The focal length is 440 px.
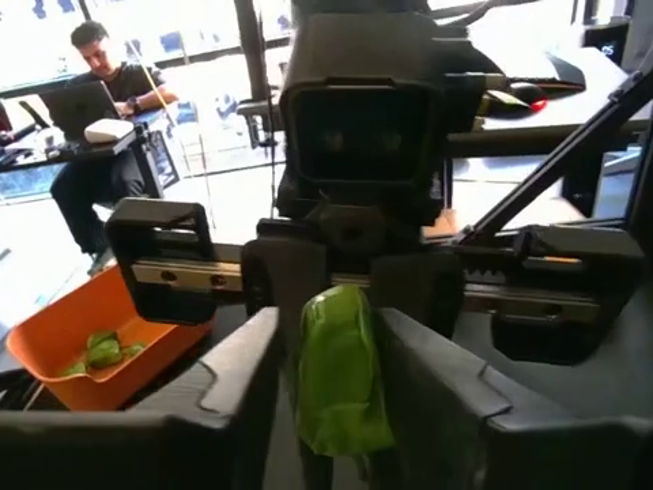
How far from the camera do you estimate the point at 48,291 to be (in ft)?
7.043

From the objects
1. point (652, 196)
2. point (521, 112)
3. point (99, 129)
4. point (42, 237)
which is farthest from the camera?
point (42, 237)

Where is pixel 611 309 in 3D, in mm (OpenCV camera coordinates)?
(91, 21, 147)

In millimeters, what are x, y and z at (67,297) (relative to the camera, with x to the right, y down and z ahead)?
(-305, 62, 492)

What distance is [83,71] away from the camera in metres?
2.223

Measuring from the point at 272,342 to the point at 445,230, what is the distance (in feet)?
1.942

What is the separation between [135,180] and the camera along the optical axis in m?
2.058

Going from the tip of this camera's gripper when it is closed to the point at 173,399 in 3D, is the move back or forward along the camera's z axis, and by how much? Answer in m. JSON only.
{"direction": "back", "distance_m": 0.050}

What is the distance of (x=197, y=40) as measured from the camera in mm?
2434

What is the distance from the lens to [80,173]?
2028mm

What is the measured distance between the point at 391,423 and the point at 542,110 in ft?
2.845

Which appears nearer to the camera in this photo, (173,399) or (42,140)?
(173,399)

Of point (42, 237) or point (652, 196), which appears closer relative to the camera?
point (652, 196)

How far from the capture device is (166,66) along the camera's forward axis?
2.483 metres

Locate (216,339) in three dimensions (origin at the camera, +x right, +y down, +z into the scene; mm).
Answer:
(-131, 112, 513)

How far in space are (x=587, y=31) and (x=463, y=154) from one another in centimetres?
78.8

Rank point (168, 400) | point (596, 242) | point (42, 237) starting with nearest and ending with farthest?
point (168, 400) → point (596, 242) → point (42, 237)

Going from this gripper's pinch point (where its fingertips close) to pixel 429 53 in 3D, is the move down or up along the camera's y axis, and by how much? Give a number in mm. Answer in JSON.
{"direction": "up", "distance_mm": 74}

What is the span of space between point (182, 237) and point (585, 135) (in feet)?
1.496

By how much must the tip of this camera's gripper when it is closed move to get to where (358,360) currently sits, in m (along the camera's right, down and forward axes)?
(0.005, 0.004, -0.016)

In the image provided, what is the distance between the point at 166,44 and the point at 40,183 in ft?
4.850

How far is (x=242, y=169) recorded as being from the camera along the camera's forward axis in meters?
2.850

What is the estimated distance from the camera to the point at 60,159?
166.0 centimetres

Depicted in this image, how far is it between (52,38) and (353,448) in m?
2.944

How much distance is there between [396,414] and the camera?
0.091 meters

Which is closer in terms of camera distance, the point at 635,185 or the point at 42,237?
the point at 635,185

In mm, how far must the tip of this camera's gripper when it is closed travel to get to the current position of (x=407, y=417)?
31
